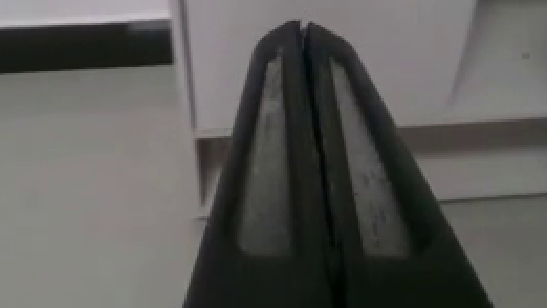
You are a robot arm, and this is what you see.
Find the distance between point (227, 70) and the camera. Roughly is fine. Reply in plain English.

The depth at point (227, 70) is 634 millimeters.

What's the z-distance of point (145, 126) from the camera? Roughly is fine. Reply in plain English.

Seen from the camera, point (145, 126) lies at a depth of 893 millimeters.

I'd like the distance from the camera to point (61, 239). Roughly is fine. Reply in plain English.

From the lens, point (61, 239) is about 784 millimeters away.

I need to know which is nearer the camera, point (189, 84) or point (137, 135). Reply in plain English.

Between point (189, 84) and point (137, 135), the one more in the foreground is point (189, 84).

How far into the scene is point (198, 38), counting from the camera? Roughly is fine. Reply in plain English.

The estimated depth of point (198, 38) from the camera is 602 millimeters.

